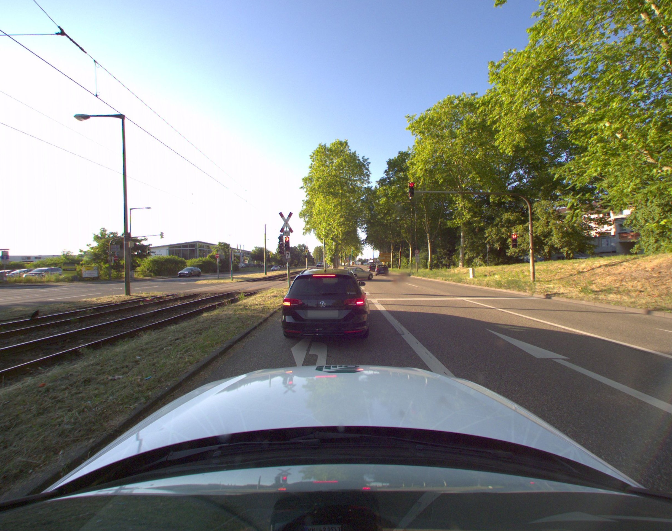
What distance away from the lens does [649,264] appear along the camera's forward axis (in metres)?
12.0

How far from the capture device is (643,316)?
741 cm

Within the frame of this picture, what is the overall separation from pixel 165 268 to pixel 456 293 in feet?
165

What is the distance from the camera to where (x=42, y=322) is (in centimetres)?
848

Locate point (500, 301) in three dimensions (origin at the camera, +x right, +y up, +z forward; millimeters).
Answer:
(6477, -1400, 10624)

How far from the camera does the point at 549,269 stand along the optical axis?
16949mm

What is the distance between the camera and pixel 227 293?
590 inches

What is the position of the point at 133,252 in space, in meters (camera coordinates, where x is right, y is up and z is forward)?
(-30.82, 1.97, 40.38)

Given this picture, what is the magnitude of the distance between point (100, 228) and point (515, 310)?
165ft

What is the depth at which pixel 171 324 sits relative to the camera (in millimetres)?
7658

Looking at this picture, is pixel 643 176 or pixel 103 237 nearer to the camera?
pixel 643 176

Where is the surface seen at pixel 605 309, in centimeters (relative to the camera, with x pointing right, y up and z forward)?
(866, -138, 866)

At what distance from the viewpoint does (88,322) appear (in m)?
8.24

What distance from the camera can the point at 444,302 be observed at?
10522 mm

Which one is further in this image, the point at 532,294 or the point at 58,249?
the point at 58,249

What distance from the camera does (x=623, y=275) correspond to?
12.1 metres

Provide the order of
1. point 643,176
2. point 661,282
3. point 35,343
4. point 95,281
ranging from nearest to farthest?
point 35,343
point 661,282
point 643,176
point 95,281

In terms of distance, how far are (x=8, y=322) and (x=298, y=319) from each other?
1027 centimetres

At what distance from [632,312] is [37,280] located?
48.3m

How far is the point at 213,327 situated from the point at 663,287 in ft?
50.8

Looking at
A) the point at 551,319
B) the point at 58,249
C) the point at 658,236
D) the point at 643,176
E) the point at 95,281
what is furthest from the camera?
the point at 58,249

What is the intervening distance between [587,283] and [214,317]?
635 inches

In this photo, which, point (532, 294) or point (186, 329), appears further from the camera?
point (532, 294)
